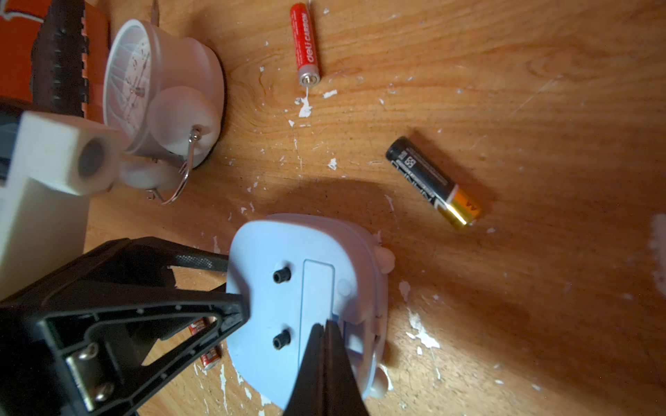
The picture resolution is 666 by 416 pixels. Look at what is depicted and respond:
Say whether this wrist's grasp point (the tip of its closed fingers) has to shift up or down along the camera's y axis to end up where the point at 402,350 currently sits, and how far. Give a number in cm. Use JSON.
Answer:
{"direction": "down", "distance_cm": 2.3}

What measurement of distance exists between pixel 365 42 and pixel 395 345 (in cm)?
16.3

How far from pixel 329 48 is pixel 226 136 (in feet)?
0.367

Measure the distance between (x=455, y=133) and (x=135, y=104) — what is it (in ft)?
0.825

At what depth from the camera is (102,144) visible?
117 mm

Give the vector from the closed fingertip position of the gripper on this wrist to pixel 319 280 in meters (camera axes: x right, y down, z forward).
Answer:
(-0.003, -0.018, 0.010)

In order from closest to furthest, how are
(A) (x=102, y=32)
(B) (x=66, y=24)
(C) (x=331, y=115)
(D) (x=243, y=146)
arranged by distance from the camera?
(C) (x=331, y=115) → (D) (x=243, y=146) → (B) (x=66, y=24) → (A) (x=102, y=32)

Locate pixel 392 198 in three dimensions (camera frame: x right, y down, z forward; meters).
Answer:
(0.037, -0.002, 0.129)

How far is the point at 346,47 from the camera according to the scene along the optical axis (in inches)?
5.76

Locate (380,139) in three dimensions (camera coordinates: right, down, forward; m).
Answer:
(0.031, -0.034, 0.133)

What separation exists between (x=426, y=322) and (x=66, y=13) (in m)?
0.547

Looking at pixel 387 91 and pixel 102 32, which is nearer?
pixel 387 91

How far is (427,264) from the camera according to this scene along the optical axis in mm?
119

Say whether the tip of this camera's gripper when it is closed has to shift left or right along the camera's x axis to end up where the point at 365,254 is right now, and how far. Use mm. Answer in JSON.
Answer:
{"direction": "right", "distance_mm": 18}

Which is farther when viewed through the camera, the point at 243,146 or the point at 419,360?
the point at 243,146

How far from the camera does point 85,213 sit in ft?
0.426

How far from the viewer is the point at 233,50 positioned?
8.04 inches

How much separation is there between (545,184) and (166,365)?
190 mm

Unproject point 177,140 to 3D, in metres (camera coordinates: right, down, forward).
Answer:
(-0.110, -0.043, 0.173)

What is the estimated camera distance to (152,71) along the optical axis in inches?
6.54

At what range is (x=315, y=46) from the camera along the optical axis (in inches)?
6.25

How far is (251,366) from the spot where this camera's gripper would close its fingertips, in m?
0.060

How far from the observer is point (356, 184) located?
0.461 feet

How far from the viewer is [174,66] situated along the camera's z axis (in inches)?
6.96

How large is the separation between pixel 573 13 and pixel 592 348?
0.399 feet

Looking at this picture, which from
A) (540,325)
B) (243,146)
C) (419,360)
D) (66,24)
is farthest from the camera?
(66,24)

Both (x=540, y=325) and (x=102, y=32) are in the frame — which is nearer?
(x=540, y=325)
